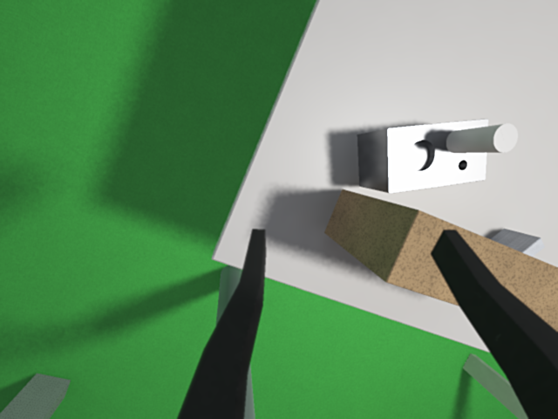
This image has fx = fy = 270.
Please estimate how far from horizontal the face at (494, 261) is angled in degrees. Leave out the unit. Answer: 0
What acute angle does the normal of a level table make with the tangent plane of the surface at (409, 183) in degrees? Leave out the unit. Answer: 90
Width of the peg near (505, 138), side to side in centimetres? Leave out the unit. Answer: 2.5
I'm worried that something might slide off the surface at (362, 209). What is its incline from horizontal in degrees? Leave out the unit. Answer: 90
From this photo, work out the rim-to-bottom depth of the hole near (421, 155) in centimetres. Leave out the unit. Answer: 0.9
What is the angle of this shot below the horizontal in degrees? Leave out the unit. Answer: 76
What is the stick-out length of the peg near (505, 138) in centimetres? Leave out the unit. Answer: 5.5
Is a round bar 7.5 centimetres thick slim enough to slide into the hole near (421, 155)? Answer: no
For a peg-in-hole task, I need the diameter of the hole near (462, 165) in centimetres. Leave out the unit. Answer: 1.3
